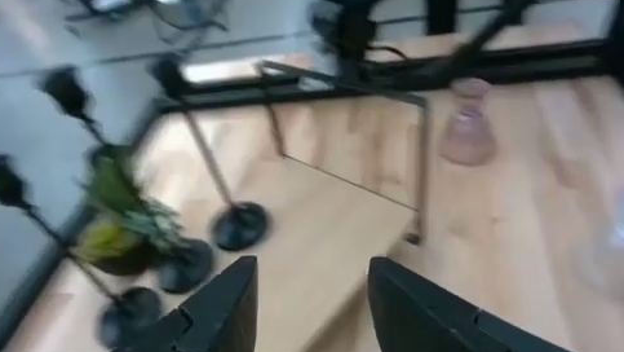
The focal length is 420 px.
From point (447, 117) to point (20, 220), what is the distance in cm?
227.7

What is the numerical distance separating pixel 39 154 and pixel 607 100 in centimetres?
282.6

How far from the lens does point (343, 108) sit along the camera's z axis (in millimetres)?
700

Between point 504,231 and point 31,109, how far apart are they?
11.460ft

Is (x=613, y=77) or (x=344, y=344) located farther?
(x=613, y=77)

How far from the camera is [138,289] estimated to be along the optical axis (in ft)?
1.384

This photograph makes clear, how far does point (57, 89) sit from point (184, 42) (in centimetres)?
298.3

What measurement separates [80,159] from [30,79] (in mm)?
1698

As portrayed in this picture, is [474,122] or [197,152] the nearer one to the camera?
[474,122]

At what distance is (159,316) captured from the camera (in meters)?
0.400

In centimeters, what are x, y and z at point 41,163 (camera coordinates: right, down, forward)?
(-163.8, -7.7, 240.1)

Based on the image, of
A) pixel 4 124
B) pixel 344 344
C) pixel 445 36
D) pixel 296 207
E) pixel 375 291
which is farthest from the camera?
pixel 4 124

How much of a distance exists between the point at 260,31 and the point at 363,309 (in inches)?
107.39

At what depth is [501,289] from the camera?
0.413 metres

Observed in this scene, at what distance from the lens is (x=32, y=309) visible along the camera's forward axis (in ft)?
1.614

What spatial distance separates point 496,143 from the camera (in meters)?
0.564

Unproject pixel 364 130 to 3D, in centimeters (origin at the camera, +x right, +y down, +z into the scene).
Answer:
(7.8, -6.8, 64.4)

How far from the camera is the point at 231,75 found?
33.05 inches

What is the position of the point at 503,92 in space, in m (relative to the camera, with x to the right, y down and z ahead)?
(0.280, -0.122, 0.648)

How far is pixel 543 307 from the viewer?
39.4cm

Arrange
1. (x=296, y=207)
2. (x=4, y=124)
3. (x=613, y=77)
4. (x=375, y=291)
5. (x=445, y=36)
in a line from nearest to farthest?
(x=375, y=291)
(x=296, y=207)
(x=613, y=77)
(x=445, y=36)
(x=4, y=124)

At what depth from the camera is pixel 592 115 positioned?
57.6 cm

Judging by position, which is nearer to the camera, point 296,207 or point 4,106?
point 296,207
